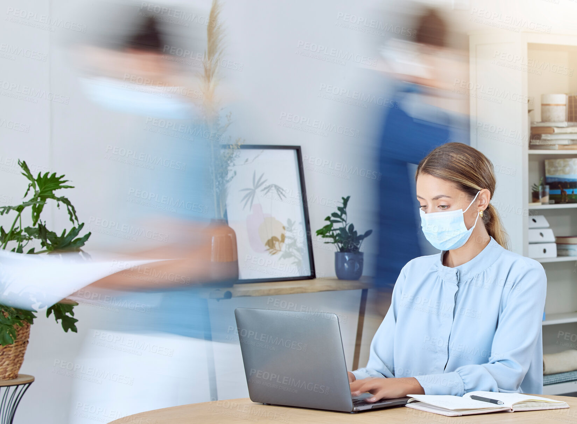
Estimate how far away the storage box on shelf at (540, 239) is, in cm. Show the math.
Endpoints: (542, 215), (541, 258)
True size: about 18.3 cm
Apparent size = sqrt((542 - 541)^2 + (258 - 215)^2) = 43 px
Focal length: about 1470 px
Depth = focal length * true size / apparent size = 1470 * 18.3 / 43 = 625.6 cm
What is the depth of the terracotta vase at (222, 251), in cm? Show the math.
Endpoints: (223, 220), (224, 283)
True size: about 24.5 cm
Apparent size = sqrt((224 - 223)^2 + (283 - 220)^2) = 63 px
Depth = focal length * true size / apparent size = 1470 * 24.5 / 63 = 571.7 cm
